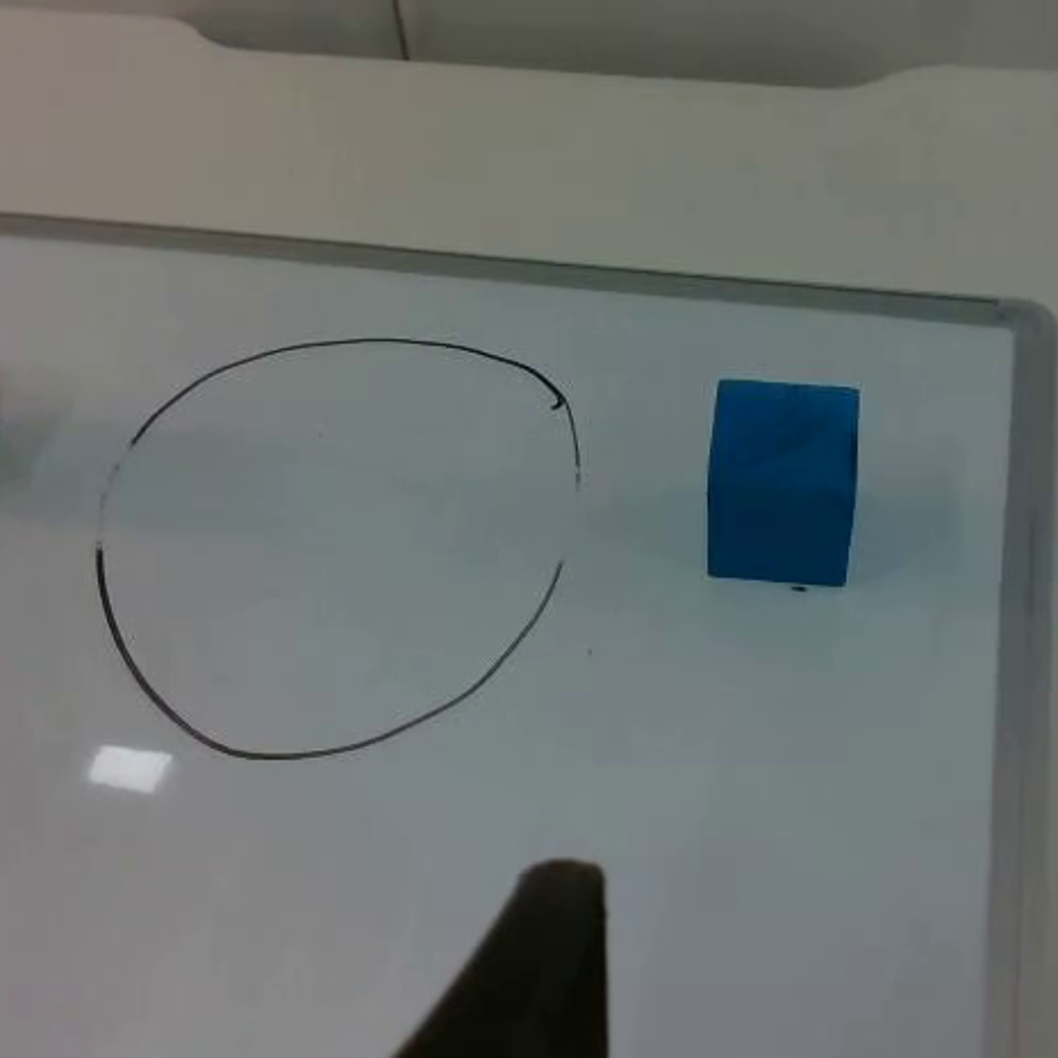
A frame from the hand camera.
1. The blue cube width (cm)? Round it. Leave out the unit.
5
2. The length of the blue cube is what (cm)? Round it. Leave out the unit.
7
